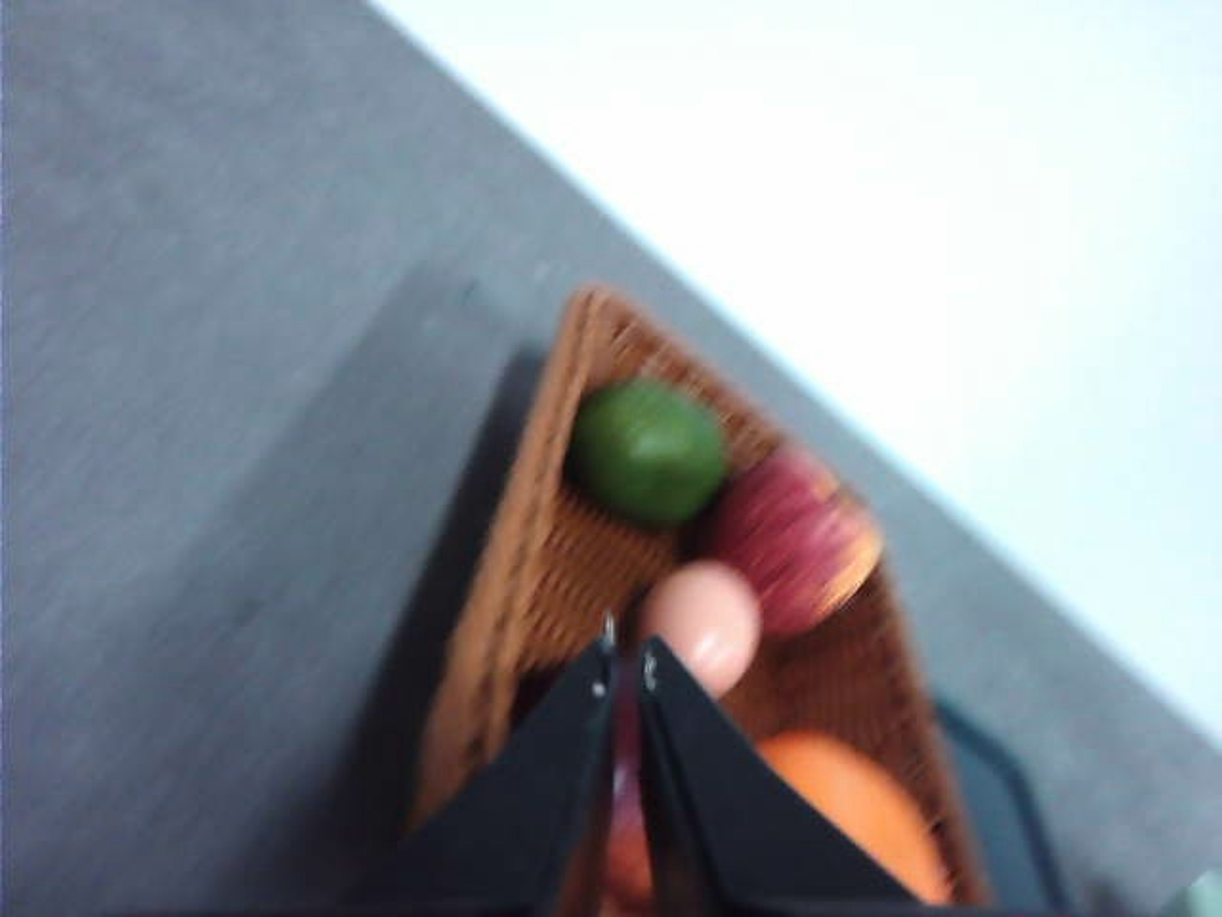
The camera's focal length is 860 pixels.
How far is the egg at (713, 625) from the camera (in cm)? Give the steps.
Actual size ≈ 4.1 cm
Opposite edges: (662, 581), (752, 658)
Size in pixels = √((752 − 662)² + (658 − 581)²) = 118 px
Distance from the camera = focal length × actual size / size in pixels = 860 × 4.1 / 118 = 29.9 cm
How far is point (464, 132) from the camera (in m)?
0.573
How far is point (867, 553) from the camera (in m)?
0.362
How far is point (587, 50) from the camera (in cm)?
65.2
